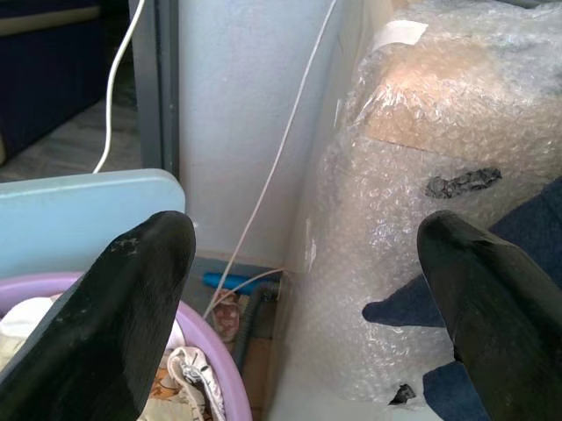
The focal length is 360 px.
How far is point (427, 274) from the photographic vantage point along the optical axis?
98 mm

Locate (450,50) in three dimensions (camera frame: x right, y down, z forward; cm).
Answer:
(12.7, -12.1, 26.8)

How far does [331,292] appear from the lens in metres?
0.353

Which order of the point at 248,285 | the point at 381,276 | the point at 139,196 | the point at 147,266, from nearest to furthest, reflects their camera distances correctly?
the point at 147,266
the point at 381,276
the point at 139,196
the point at 248,285

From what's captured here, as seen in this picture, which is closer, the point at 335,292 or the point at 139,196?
the point at 335,292

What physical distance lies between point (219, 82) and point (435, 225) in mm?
799

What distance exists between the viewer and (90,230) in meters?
0.394

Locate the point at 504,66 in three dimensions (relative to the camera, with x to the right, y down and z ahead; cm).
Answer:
(16.4, -10.7, 26.3)

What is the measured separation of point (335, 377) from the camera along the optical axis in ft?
1.295

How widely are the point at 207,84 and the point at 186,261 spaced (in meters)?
0.792

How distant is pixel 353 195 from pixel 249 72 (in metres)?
0.590

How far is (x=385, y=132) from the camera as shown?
269mm

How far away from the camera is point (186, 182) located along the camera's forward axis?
3.089 feet

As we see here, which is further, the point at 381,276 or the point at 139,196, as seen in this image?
the point at 139,196

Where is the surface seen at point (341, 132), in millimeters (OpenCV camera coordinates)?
(48, -65, 298)

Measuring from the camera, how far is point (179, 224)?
0.095 metres

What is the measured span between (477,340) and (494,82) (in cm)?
24.5

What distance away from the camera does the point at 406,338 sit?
33.8 centimetres

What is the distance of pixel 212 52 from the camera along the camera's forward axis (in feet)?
2.546

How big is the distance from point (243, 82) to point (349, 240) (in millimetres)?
602

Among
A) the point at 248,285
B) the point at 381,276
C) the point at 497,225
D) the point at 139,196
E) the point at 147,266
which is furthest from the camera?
the point at 248,285

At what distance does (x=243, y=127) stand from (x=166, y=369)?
2.105 ft

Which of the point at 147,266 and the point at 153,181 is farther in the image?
the point at 153,181
